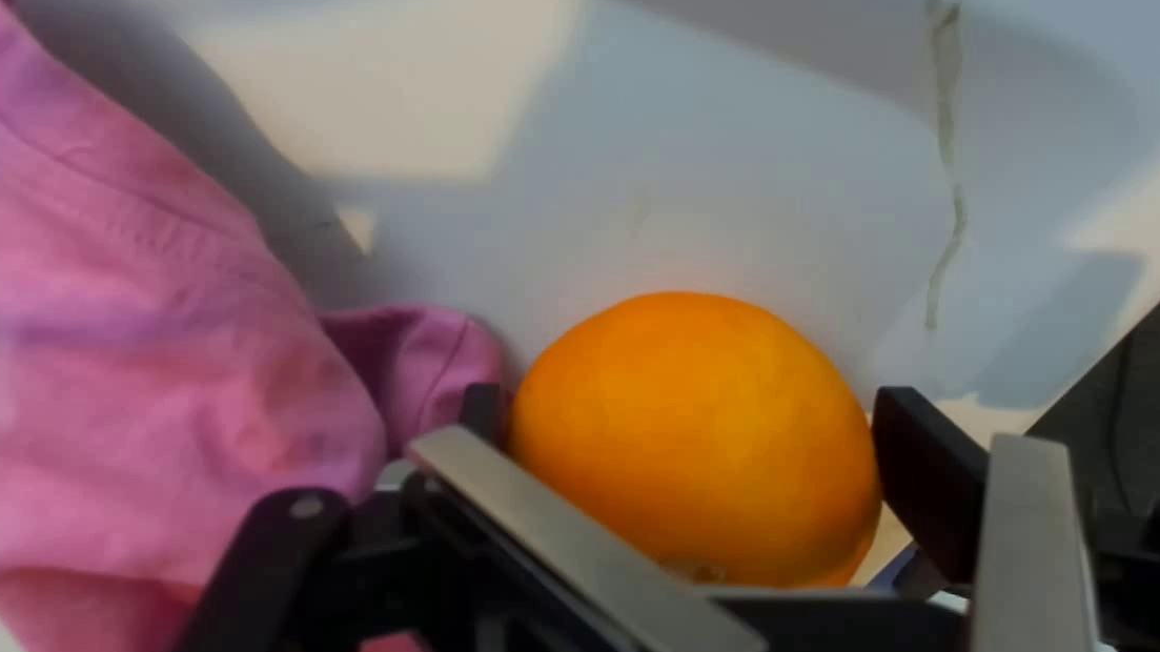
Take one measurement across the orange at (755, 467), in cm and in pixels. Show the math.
Physical size ≈ 7.0 cm
Edge pixels: (564, 332), (869, 548)
Size in pixels = √((869 - 564)² + (548 - 332)²) = 374 px
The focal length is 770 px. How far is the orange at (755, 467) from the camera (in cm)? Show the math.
Distance from the camera = focal length × physical size / size in pixels = 770 × 7.0 / 374 = 14.4 cm
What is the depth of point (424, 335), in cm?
17.1
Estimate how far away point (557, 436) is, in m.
0.141
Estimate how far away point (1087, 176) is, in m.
0.138
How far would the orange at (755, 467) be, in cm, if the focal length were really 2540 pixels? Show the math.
Distance from the camera = focal length × physical size / size in pixels = 2540 × 7.0 / 374 = 47.5 cm
